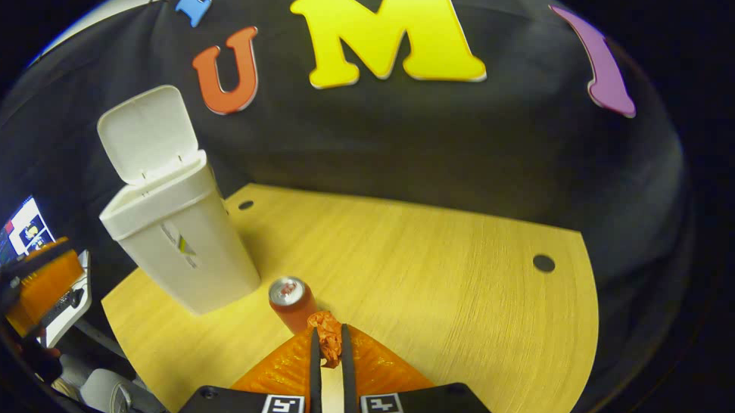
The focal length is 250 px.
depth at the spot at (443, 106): 41.0 cm
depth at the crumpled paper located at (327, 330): 13.0 cm
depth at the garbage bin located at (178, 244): 27.2 cm
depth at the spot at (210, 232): 30.9 cm
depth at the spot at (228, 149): 71.5 cm
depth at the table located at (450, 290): 39.3 cm
